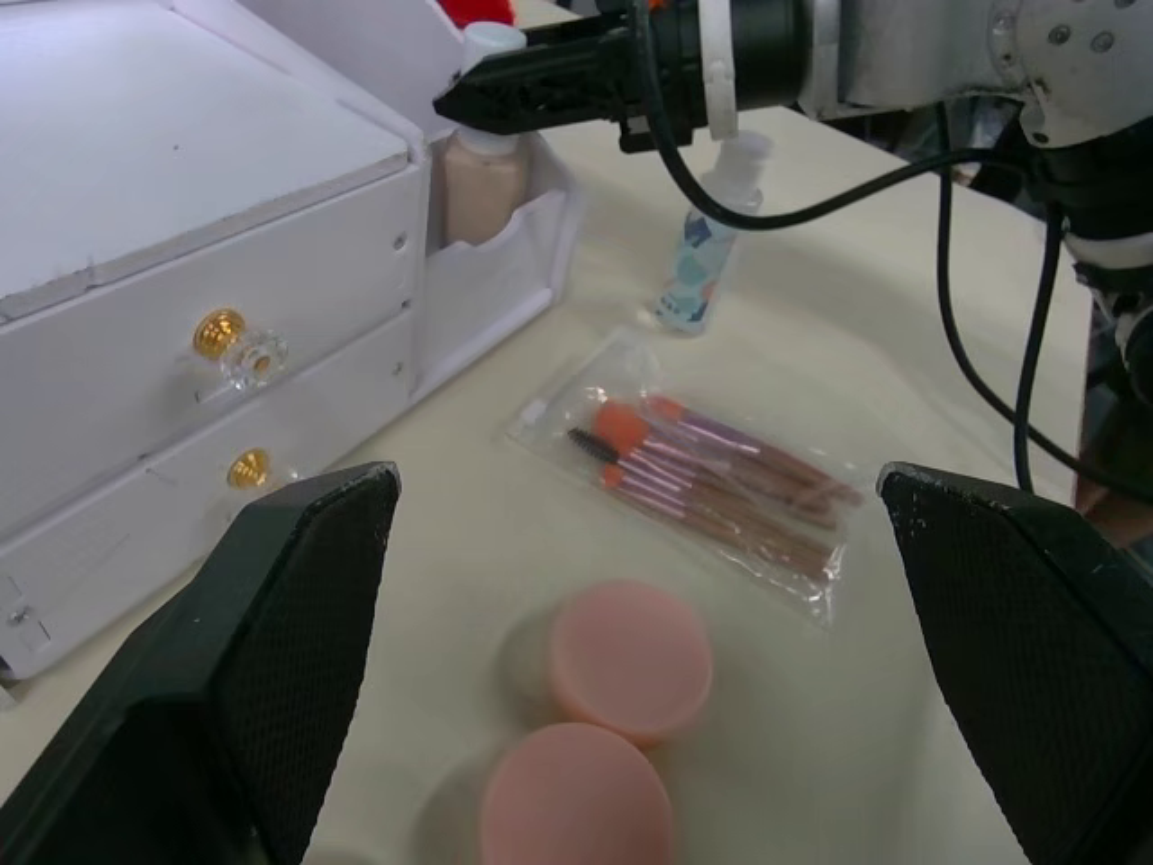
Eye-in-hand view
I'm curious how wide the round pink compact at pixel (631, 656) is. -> 5.4 centimetres.
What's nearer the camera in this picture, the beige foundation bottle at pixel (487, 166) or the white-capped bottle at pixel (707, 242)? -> The beige foundation bottle.
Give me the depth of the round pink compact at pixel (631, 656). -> 23.4 centimetres.
